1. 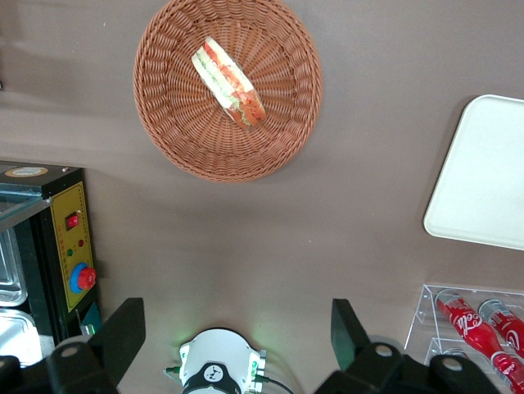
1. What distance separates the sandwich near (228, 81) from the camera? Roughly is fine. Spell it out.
seventeen inches
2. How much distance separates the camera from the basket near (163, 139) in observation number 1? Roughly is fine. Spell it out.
twenty-one inches
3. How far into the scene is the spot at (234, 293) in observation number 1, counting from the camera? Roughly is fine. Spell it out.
twenty-seven inches
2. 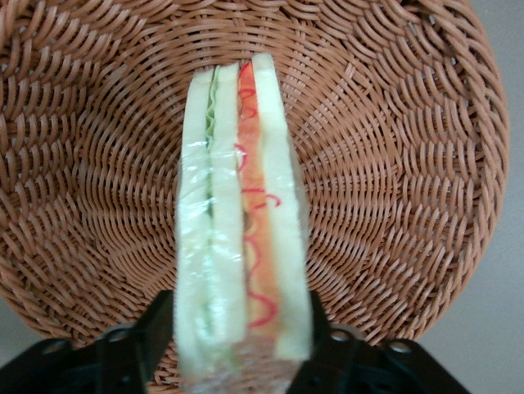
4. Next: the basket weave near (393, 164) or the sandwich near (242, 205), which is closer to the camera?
the sandwich
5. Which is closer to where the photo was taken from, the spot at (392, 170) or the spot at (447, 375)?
the spot at (447, 375)
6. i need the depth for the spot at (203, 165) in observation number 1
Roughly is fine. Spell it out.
twenty-two inches
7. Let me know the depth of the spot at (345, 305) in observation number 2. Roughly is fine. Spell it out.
nine inches
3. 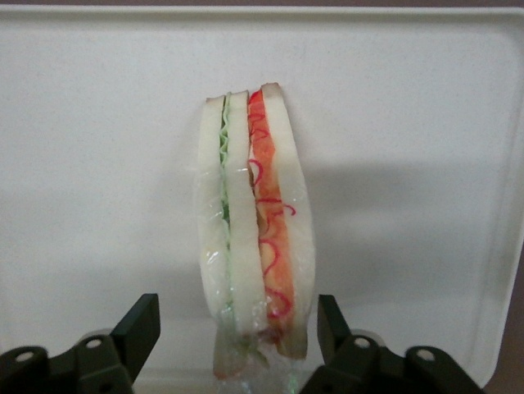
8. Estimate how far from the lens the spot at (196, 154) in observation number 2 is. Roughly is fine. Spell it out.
six inches
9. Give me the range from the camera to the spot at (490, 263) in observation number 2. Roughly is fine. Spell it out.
ten inches
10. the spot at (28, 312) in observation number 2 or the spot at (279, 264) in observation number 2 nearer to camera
the spot at (279, 264) in observation number 2
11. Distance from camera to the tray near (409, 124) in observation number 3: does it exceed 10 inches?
no
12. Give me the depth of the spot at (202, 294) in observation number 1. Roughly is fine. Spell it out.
twenty-seven inches
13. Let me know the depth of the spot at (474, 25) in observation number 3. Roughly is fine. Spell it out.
seven inches
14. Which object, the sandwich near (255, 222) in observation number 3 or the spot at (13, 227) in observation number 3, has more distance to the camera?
the spot at (13, 227) in observation number 3
